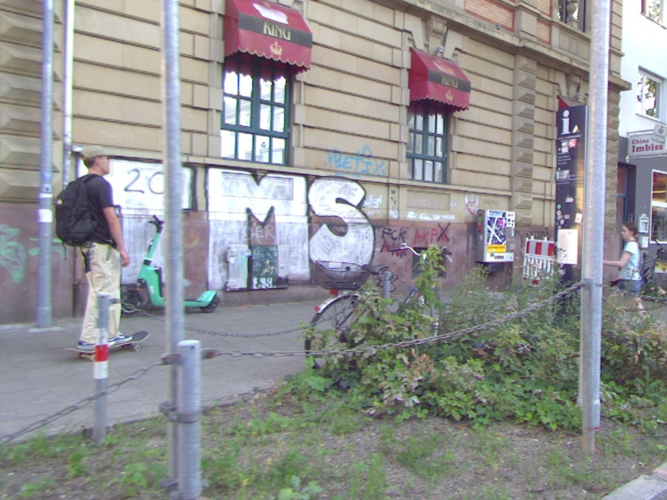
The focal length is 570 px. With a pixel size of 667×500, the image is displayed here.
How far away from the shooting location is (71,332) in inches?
209

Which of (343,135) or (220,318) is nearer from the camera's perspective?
(220,318)

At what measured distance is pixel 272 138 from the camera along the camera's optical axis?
888 centimetres

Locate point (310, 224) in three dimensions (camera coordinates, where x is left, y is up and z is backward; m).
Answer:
(0.34, 0.39, -9.05)

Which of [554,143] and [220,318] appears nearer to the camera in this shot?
[554,143]

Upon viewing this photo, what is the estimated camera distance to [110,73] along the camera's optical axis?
7.53 m

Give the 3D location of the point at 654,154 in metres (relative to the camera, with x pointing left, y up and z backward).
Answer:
(-9.84, 2.82, -16.10)

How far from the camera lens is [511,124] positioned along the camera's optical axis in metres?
11.9

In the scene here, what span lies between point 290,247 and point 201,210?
146 cm

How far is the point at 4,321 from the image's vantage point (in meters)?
6.79

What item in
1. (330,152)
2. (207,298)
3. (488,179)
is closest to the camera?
(207,298)

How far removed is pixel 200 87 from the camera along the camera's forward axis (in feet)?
26.5

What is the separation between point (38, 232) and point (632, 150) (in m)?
14.8

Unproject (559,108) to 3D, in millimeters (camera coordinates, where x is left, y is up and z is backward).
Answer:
(-2746, 1660, -6532)

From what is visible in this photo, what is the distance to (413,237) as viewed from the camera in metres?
10.4

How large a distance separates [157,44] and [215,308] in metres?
6.12

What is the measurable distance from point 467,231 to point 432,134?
79.1 inches

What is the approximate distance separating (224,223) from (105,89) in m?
2.17

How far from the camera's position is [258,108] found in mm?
8705

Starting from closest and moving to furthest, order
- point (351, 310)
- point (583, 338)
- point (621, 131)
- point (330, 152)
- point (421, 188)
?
point (351, 310) < point (583, 338) < point (330, 152) < point (421, 188) < point (621, 131)

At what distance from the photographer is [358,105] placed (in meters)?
9.65

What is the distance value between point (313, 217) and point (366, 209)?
1.09 m

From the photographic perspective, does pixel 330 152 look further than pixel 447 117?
No
